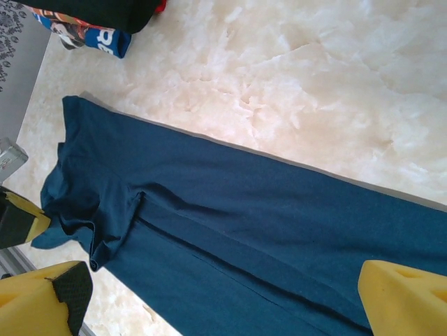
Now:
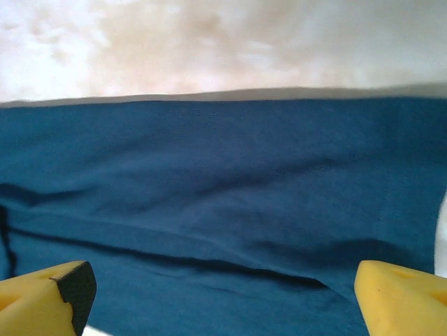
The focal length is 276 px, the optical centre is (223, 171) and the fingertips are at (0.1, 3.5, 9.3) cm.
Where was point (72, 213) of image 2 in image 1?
[210, 226]
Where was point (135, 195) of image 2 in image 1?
[275, 231]
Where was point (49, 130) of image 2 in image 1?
[223, 162]
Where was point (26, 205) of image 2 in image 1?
[173, 207]
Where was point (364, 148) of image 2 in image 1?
out of view
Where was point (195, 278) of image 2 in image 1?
[301, 314]
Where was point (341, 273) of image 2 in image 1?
out of view
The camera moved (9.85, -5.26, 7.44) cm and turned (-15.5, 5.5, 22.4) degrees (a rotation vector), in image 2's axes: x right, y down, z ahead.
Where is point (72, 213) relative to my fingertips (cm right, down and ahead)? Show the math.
Same point in image 1: (210, 226)
Lens distortion: small
Without the rotation = (210, 226) rotated by (15.5, -5.5, -22.4) degrees = (192, 158)
Disparity in x = 192 − 72 = 120 px
Pixels from centre = 192 − 223 = -31 px
Depth = (focal length × move right − pixels from centre × move ahead) ÷ disparity = (276 × 9.85 − (-31) × 7.44) ÷ 120 = (2718.6 − (-230.64)) ÷ 120 = 2949.24 ÷ 120 = 24.6 cm
Right of the camera ≈ -13.7 cm
Down from the camera ≈ 3.9 cm
Offset = (right, down, depth) − fingertips = (-13.7, 3.9, 24.6) − (0.1, 3.5, 9.3) = (-13.8, 0.4, 15.3) cm
Would the fingertips close on that exact spot? no
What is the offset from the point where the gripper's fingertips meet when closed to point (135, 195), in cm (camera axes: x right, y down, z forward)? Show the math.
Same point in image 1: (275, 231)
Lens distortion: small
Without the rotation = (275, 231) rotated by (15.5, -5.5, -22.4) degrees = (252, 138)
Disparity in x = 252 − 135 = 117 px
Pixels from centre = 252 − 223 = 29 px
Depth = (focal length × move right − pixels from centre × move ahead) ÷ disparity = (276 × 9.85 − 29 × 7.44) ÷ 117 = (2718.6 − 215.76) ÷ 117 = 2502.84 ÷ 117 = 21.4 cm
Right of the camera = (x − centre x) × depth ÷ focal length = (135 − 223) × 21.4 ÷ 276 = -6.8 cm
Down from the camera = (y − centre y) × depth ÷ focal length = (195 − 171) × 21.4 ÷ 276 = 1.9 cm
Offset = (right, down, depth) − fingertips = (-6.8, 1.9, 21.4) − (0.1, 3.5, 9.3) = (-6.9, -1.6, 12.1) cm
Would the fingertips close on that exact spot? no
